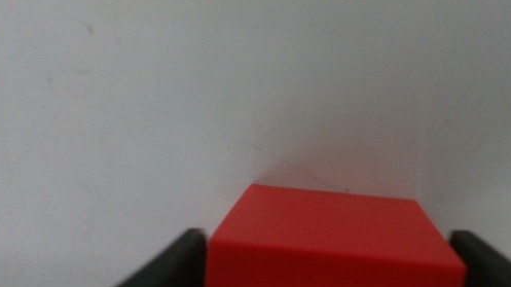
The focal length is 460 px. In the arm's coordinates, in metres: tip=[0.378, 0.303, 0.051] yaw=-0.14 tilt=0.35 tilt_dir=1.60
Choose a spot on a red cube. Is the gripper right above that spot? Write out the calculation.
Red cube: pixel (331, 258)
Where the gripper would land: (322, 267)
Gap right in the picture ~ 0.002 m
Gap up in the picture ~ 0.008 m
Picture right, in the arm's axes = (cos(yaw), sin(yaw)) = (cos(-0.14), sin(-0.14)) = (0.990, -0.140)
Picture up, in the arm's axes = (-sin(yaw), cos(yaw)) = (0.140, 0.990)
Move = gap right * picture right + gap up * picture up = 0.002 * (0.990, -0.140) + 0.008 * (0.140, 0.990) = (0.003, 0.008) m
Goal = tip + move = (0.378, 0.303) + (0.003, 0.008) = (0.381, 0.311) m
Distance to move = sqrt(0.003**2 + 0.008**2) = 0.009 m
Lined up (within 0.02 m)? 0.009 < 0.02, so yes
